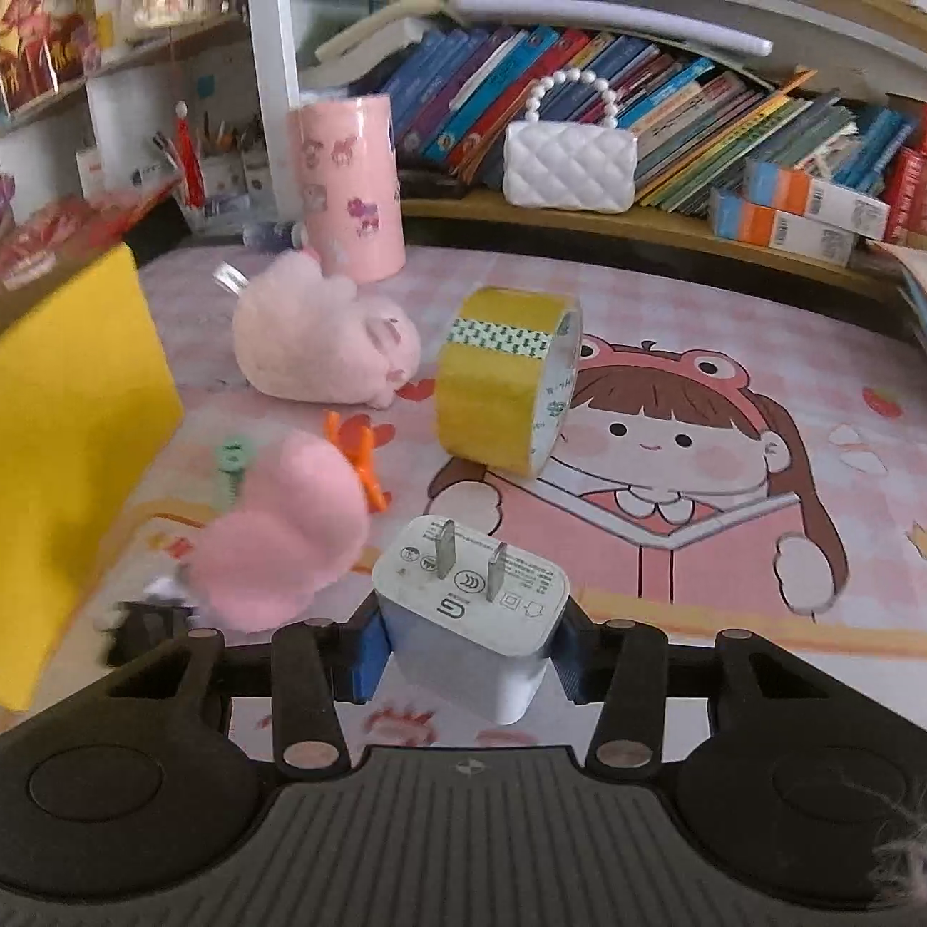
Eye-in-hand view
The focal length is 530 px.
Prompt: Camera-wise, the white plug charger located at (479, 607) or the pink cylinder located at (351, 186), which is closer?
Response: the white plug charger

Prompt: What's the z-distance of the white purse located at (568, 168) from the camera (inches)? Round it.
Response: 17 inches

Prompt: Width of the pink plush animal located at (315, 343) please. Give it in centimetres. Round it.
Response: 8 centimetres

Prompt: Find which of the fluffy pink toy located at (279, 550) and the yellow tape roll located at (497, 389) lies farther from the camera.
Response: the yellow tape roll

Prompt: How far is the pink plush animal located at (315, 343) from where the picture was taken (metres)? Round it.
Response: 0.27 metres

